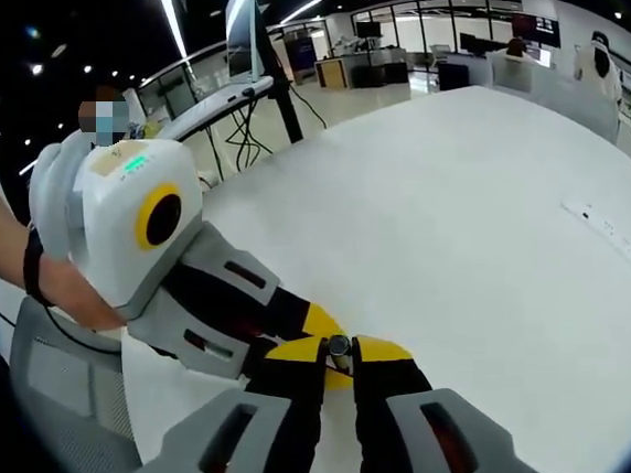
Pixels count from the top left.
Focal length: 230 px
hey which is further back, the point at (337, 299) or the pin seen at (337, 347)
point at (337, 299)
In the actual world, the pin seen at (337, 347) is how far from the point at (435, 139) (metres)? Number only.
0.377
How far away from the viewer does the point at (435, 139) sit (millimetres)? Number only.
340
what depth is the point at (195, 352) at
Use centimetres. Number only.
9.4
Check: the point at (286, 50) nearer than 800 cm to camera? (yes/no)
Yes
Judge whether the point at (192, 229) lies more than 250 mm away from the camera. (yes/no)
No
